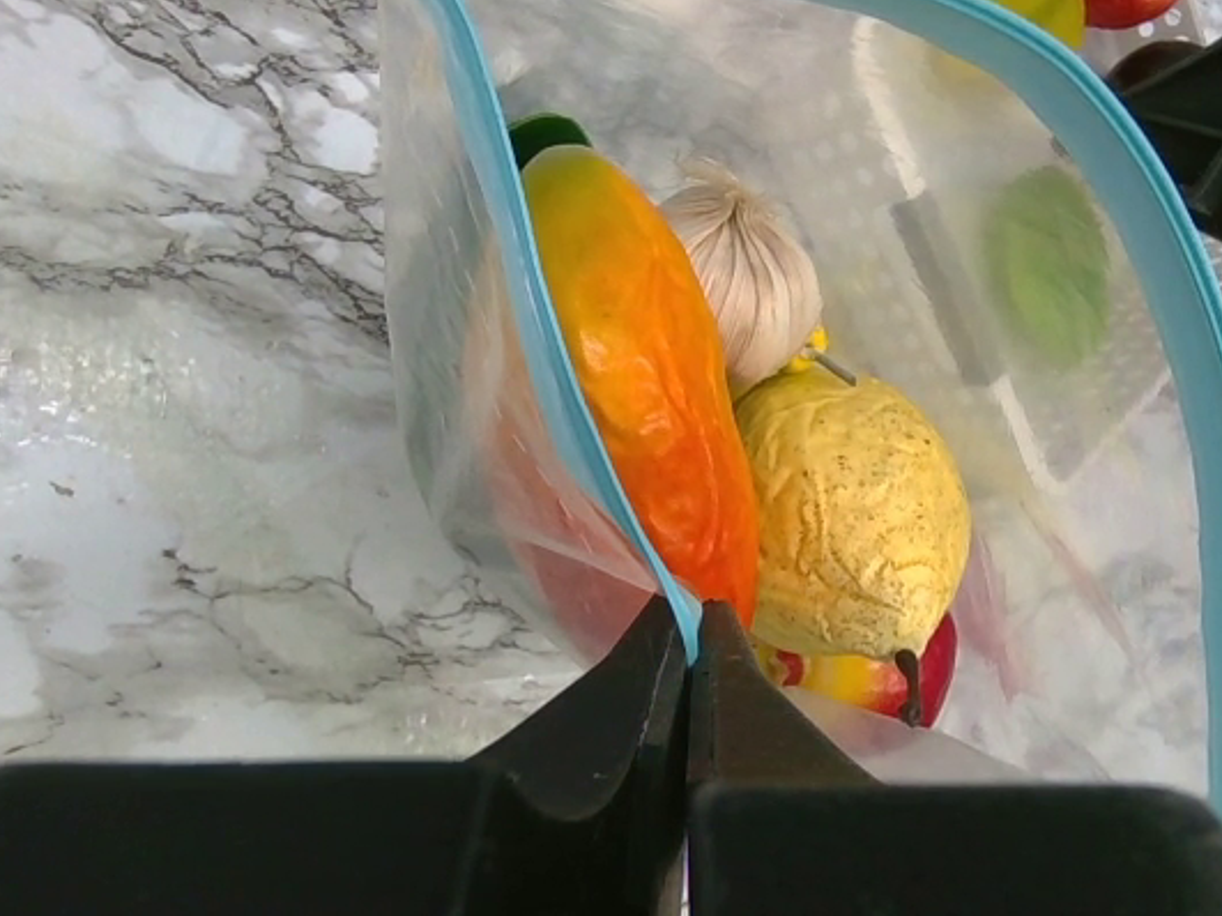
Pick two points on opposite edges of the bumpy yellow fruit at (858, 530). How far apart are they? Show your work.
Actual size: about 6.7 cm
Edge pixels: (847, 384), (868, 658)
Size in the image = sqrt((868 - 847)^2 + (658 - 384)^2) = 275 px
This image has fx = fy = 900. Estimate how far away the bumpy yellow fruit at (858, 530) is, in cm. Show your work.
Depth = focal length * actual size / size in the image = 900 * 6.7 / 275 = 21.9 cm
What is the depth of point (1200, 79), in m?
0.342
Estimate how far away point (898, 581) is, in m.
0.210
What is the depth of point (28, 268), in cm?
25.5
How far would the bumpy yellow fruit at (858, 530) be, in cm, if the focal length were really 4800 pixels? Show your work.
Depth = focal length * actual size / size in the image = 4800 * 6.7 / 275 = 116.9 cm
